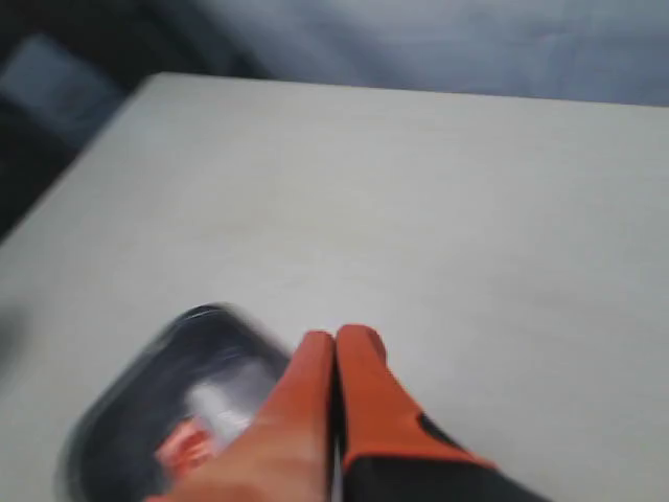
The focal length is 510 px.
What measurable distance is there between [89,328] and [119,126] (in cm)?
32.9

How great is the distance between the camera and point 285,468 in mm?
66

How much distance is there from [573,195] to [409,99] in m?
0.179

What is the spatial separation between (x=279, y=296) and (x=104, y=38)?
57.1 centimetres

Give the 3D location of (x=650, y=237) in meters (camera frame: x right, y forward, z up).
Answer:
(0.181, 0.297, -0.005)

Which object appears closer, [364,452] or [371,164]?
[364,452]

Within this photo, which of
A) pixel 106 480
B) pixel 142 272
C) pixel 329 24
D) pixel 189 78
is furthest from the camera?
pixel 189 78

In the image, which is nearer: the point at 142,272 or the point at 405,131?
the point at 405,131

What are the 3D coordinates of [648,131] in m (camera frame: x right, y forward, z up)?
(0.204, 0.336, 0.064)

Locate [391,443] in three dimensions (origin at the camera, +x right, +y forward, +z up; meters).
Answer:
(0.008, 0.072, -0.030)

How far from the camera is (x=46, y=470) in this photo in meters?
0.408

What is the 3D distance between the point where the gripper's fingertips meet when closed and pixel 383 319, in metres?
0.227

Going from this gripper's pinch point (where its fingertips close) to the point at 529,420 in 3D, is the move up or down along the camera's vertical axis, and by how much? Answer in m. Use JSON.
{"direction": "down", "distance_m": 0.066}

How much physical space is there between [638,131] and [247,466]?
357 mm

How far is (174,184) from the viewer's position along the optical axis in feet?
1.818

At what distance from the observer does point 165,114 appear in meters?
0.662

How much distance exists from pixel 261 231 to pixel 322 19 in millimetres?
246

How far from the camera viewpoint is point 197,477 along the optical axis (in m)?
0.066

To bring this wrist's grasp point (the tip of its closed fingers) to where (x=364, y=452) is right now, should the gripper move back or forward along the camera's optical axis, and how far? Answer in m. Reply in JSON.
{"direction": "back", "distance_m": 0.050}

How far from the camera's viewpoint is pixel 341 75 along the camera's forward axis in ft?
2.001

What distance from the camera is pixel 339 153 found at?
1.511 feet

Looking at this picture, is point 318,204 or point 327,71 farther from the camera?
point 327,71

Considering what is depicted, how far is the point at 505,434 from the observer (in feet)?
0.892

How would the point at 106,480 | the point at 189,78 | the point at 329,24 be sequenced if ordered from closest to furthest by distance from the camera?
the point at 106,480 → the point at 329,24 → the point at 189,78

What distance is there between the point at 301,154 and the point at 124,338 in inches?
8.94

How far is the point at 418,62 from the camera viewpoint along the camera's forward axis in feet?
1.643

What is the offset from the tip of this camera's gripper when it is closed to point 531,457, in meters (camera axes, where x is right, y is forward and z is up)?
(0.098, 0.141, -0.080)
